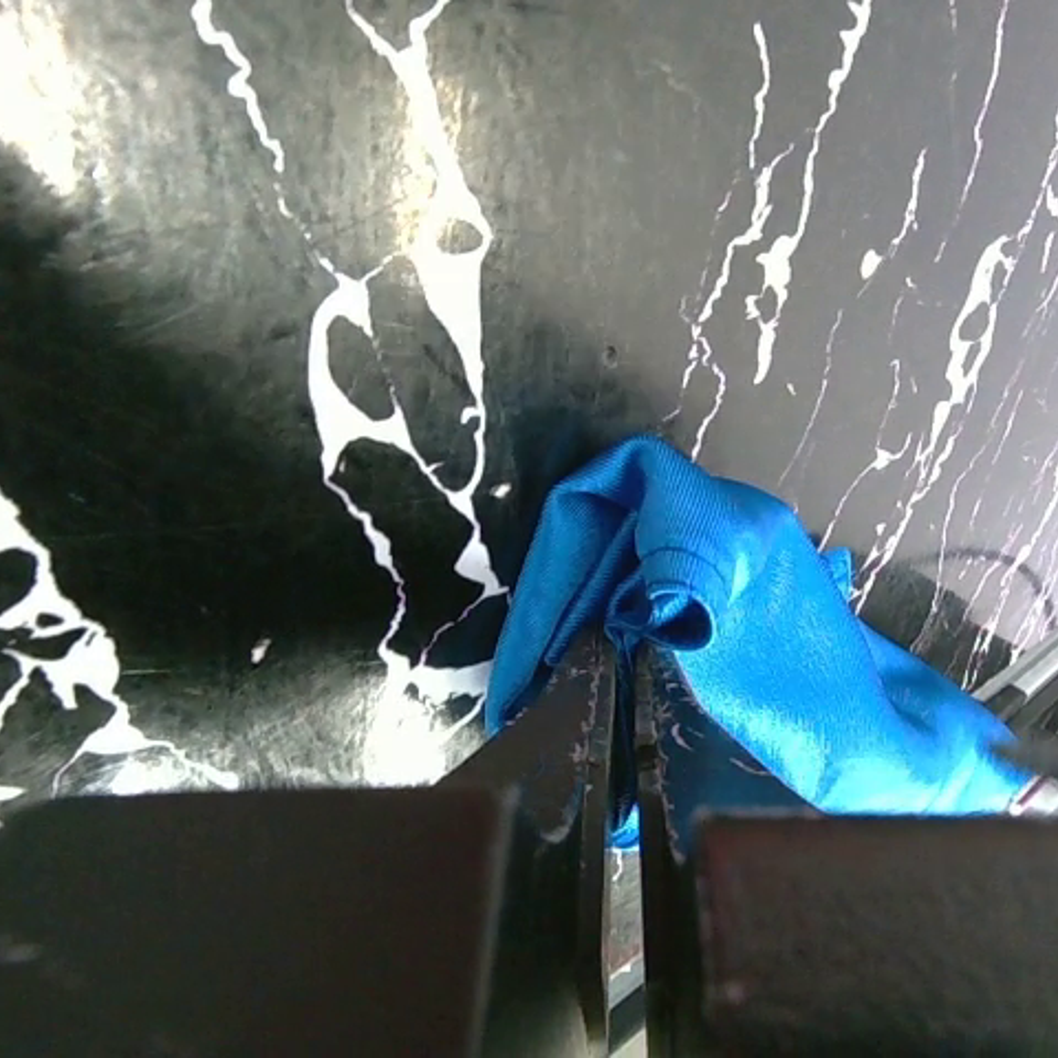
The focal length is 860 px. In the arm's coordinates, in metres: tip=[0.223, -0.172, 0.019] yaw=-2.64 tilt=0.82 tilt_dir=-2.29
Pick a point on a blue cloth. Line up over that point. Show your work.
Blue cloth: pixel (686, 560)
Going straight down, the gripper lands at: (588, 618)
Error right in the image ≈ -0.005 m (as if seen from straight overhead; perspective puts the point's pixel right of the landing spot)
Error up in the image ≈ 0.030 m
Image right, in the arm's axes = (cos(yaw), sin(yaw)) = (cos(-2.64), sin(-2.64)) = (-0.877, -0.481)
Image up, in the arm's axes = (-sin(yaw), cos(yaw)) = (0.481, -0.877)
Move = error right × image right + error up × image up = -0.005 × (-0.877, -0.481) + 0.030 × (0.481, -0.877) = (0.019, -0.024) m
Target = tip + move = (0.223, -0.172) + (0.019, -0.024) = (0.242, -0.196) m
Distance to move = √(0.019² + (-0.024)²) = 0.031 m
Lined up to begin with (within 0.02 m)? 0.031 ≥ 0.02, so no
